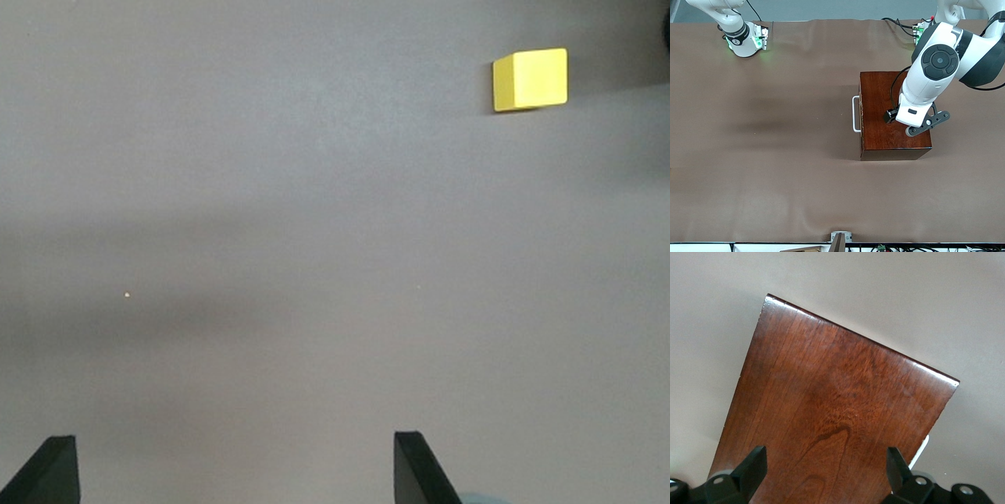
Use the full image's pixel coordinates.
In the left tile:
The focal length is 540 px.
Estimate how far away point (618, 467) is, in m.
0.611
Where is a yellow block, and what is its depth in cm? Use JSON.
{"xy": [530, 81], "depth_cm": 49.3}
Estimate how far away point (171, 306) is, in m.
0.581
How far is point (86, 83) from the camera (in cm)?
54.3
